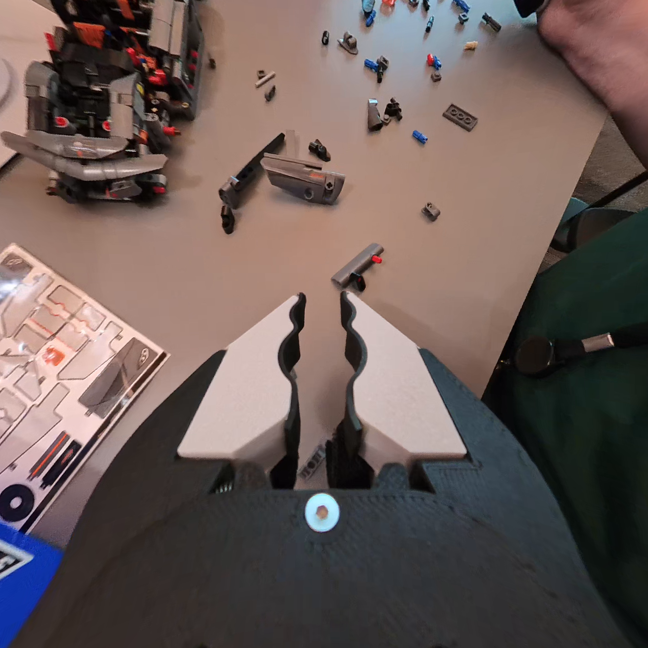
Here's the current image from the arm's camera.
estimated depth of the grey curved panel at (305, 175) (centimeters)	22
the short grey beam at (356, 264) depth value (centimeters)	22
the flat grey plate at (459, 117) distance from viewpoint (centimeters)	27
